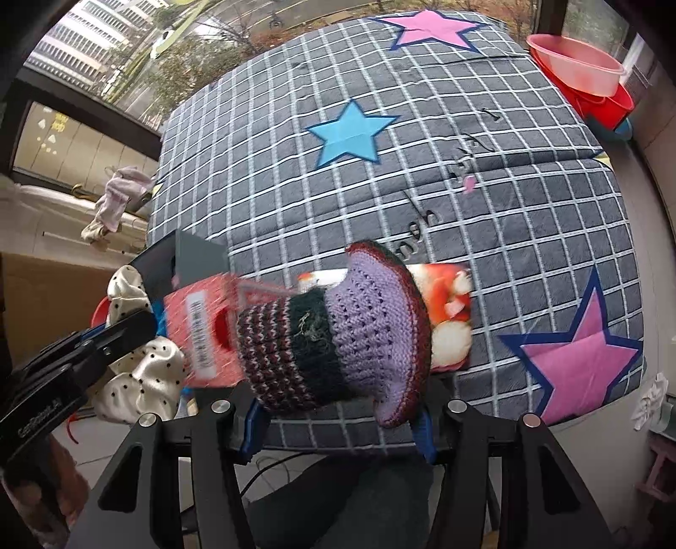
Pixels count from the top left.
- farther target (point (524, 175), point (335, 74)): point (335, 74)
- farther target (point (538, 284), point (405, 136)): point (405, 136)
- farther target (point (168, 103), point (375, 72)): point (168, 103)
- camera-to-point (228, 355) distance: 15.7 cm
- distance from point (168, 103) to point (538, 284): 525.3 cm
